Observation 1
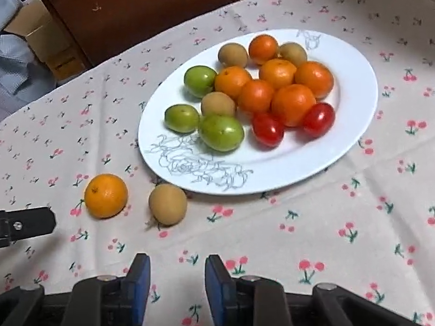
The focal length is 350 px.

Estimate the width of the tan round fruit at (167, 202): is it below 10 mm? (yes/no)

no

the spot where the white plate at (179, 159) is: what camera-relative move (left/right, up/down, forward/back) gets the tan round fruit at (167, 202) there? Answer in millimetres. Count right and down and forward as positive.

9, -30, 32

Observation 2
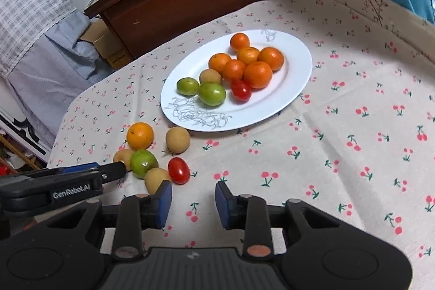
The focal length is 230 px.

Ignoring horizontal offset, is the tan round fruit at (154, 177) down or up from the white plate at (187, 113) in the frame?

down

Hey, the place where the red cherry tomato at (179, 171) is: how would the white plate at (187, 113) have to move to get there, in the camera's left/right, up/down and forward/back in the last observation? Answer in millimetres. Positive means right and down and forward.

-7, 59, -54

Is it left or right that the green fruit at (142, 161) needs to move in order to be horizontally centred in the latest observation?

right

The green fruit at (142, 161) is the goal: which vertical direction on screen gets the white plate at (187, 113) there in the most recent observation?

down

